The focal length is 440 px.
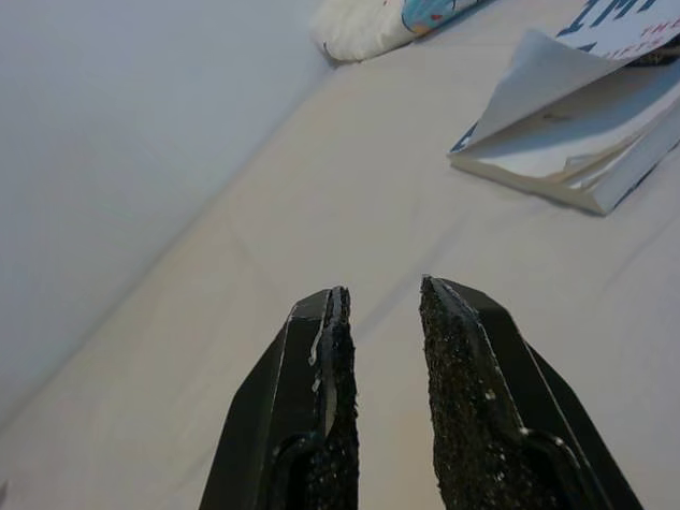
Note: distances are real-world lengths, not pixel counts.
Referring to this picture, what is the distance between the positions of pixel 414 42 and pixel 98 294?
70.3cm

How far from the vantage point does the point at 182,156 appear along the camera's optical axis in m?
0.821

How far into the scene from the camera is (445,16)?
22.90 inches

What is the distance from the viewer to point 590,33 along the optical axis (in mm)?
295

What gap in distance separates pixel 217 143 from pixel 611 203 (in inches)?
29.55

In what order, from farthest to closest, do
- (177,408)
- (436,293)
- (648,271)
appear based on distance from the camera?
1. (177,408)
2. (648,271)
3. (436,293)

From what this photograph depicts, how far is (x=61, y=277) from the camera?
798 mm

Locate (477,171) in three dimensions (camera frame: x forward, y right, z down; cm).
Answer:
(29.3, 9.1, -5.6)

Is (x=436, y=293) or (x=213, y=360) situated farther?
(x=213, y=360)

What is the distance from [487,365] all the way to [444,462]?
0.100ft

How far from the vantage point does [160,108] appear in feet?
2.611

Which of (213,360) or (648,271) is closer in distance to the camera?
(648,271)

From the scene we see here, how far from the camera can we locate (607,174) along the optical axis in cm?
21.3

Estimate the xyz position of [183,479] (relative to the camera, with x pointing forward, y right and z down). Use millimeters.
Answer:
(288, -103, 147)

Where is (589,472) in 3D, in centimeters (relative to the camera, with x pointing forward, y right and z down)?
(5.7, 3.2, 2.8)

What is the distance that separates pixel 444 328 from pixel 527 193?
0.190 m

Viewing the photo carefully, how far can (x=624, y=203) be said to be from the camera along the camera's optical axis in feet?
0.666

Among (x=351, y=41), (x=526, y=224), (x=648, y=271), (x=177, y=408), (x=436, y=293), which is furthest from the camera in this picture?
(x=351, y=41)

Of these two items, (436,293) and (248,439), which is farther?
(436,293)

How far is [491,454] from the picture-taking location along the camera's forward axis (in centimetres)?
6.4

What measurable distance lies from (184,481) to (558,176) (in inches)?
11.49

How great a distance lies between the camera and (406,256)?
290 mm

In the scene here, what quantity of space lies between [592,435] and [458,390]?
0.021 m
